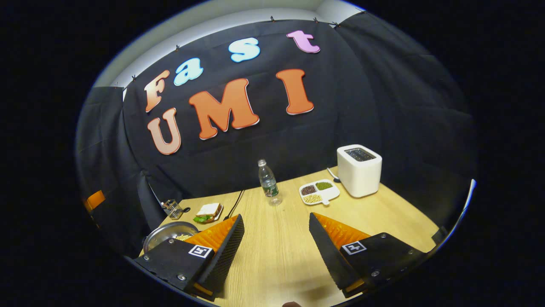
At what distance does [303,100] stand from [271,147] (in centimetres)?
36.0

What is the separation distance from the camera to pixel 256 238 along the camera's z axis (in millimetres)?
395

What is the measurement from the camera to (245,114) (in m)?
0.711

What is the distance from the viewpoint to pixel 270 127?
74.8 cm

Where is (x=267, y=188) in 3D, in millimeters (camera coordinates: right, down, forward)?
(-25, 148, 540)

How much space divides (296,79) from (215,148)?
659mm

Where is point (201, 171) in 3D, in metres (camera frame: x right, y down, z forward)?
(-0.463, 0.107, 0.792)

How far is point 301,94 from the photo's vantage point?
69.4 centimetres

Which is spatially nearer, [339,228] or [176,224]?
[339,228]

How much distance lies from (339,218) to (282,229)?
20.5 centimetres

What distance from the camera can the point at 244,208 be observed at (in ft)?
1.959

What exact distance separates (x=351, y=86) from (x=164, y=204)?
1324 mm

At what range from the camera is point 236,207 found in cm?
62.4

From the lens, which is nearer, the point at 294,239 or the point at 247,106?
the point at 294,239

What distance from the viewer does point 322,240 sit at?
0.326 ft

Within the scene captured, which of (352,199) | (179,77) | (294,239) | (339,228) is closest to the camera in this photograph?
(339,228)

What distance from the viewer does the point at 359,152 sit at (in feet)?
1.545

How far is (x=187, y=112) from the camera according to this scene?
67.2 centimetres

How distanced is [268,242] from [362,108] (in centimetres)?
95.2

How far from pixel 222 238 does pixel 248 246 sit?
378mm

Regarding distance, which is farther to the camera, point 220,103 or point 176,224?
point 220,103

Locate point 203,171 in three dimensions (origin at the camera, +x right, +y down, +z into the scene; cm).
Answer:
(-45.1, 10.7, 79.3)

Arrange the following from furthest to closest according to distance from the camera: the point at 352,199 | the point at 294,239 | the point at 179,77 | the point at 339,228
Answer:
the point at 179,77 → the point at 352,199 → the point at 294,239 → the point at 339,228
